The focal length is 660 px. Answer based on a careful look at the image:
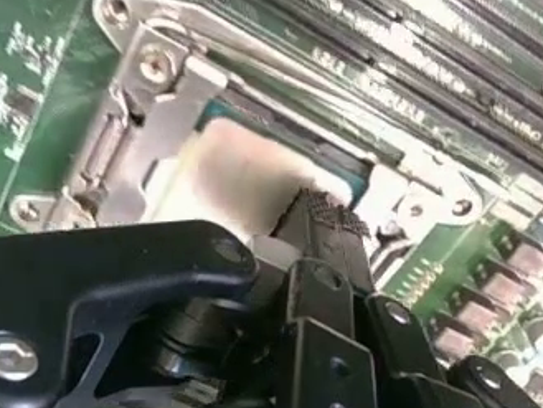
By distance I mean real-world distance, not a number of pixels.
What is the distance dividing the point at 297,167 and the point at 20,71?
66mm

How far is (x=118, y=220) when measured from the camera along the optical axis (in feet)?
0.523

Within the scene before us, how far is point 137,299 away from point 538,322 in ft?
0.428

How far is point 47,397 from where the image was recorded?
0.067 meters

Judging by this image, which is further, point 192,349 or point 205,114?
point 205,114

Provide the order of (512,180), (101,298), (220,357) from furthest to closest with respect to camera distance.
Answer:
1. (512,180)
2. (220,357)
3. (101,298)

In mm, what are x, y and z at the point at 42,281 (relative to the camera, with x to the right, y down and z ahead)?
(-29, 10, 82)

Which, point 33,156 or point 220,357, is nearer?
point 220,357

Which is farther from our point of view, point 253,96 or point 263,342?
point 253,96

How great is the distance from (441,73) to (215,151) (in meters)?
0.053

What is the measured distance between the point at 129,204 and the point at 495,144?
0.088 metres

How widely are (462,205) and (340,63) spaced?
49 mm

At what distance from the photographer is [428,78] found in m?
0.150

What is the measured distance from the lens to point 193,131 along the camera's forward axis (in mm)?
149

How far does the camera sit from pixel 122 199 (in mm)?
157

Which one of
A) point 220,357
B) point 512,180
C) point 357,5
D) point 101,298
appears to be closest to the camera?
point 101,298

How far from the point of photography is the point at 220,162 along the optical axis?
153mm

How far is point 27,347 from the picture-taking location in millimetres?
71

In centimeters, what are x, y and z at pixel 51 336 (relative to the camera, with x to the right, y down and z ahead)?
(-2.5, 1.5, 7.4)

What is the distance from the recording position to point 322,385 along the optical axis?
0.084 meters

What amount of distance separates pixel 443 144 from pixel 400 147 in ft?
0.034

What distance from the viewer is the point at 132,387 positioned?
10.3cm

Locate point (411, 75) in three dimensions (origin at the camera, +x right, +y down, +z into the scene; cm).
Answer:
(3.1, -2.8, 14.9)
